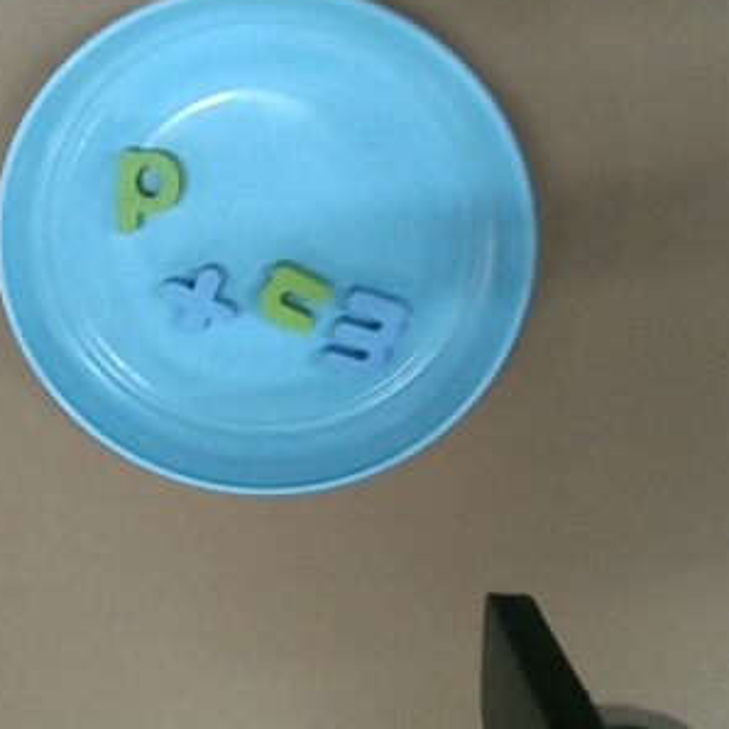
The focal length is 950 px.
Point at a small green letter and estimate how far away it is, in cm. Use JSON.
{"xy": [145, 170], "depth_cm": 36.0}
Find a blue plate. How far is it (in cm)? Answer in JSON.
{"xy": [265, 199], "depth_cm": 36.3}
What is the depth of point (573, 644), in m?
0.437
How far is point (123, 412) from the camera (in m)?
0.386
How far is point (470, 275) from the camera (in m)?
0.364
